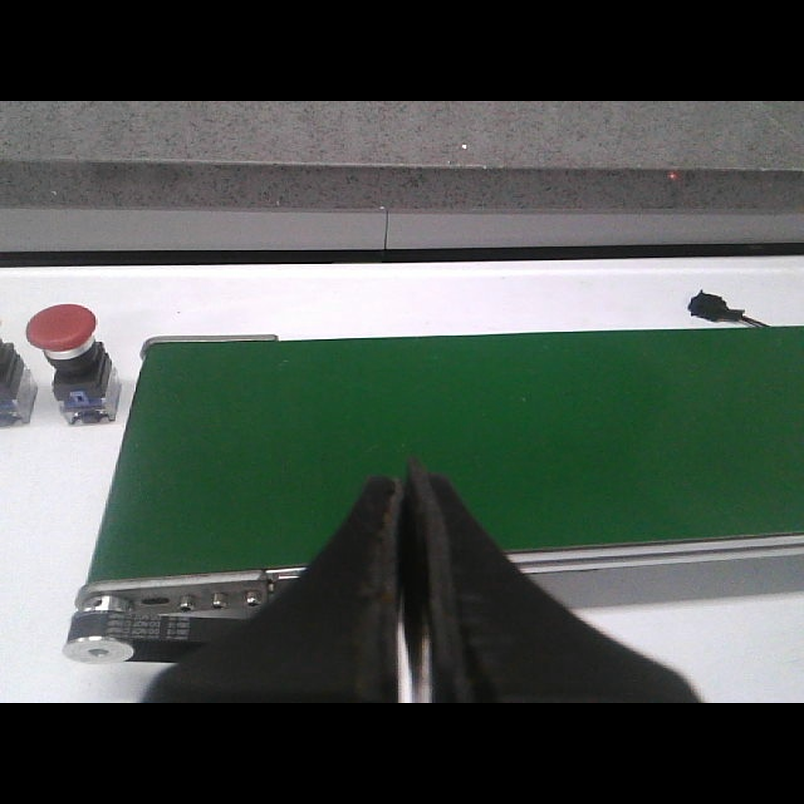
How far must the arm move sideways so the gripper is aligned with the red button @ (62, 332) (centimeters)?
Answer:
19.5 left
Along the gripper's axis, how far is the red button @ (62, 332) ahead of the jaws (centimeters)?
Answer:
25.5
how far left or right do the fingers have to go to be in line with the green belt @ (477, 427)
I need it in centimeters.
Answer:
4.6 right
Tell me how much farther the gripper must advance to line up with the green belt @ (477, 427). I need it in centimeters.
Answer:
21.8
